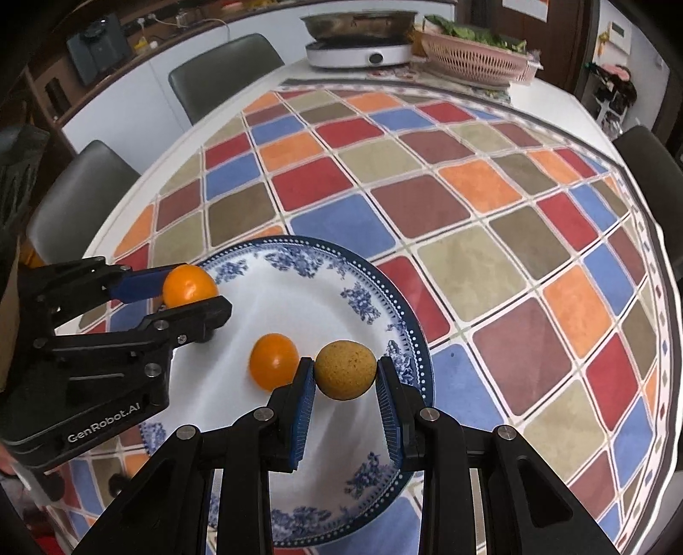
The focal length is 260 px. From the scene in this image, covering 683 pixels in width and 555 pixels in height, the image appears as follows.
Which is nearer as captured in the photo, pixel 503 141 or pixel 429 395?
pixel 429 395

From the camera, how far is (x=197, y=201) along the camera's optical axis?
25.8 cm

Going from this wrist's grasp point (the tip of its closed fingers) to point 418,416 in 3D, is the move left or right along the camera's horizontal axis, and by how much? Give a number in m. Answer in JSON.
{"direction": "right", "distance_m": 0.022}

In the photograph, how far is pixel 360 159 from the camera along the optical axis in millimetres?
252

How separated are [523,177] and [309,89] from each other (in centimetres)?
39.6

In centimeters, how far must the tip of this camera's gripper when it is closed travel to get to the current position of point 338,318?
4.7

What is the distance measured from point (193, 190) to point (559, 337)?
0.41 metres

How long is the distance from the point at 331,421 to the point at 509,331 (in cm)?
13.4

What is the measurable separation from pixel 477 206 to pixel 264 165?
23.1 cm

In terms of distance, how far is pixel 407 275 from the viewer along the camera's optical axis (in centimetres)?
18.5

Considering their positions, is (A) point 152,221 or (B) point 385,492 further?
(A) point 152,221

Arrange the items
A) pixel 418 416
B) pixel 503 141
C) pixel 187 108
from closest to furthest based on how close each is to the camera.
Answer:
pixel 418 416 → pixel 503 141 → pixel 187 108

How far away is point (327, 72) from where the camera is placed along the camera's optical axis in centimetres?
42.3

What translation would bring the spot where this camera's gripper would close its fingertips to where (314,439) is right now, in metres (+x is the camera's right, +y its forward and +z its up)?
(-0.020, 0.011, -0.051)

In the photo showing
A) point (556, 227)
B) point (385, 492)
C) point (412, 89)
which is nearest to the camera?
point (385, 492)

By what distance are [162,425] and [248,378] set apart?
0.278ft

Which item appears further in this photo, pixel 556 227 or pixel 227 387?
pixel 556 227

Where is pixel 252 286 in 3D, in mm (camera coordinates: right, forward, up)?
(-69, 189, 6)

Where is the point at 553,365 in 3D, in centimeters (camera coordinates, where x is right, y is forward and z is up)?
(15.1, 14.1, -5.2)

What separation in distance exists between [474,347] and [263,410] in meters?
0.14

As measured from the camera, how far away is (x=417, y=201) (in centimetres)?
21.7

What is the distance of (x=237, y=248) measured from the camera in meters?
0.20

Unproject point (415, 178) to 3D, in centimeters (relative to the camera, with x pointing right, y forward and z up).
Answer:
(6.7, 23.0, 11.1)

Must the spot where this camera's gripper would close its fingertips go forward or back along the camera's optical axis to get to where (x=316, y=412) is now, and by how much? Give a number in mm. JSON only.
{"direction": "forward", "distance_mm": 19}

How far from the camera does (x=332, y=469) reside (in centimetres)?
12.9

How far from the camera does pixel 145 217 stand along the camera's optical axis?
0.27m

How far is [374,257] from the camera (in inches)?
7.68
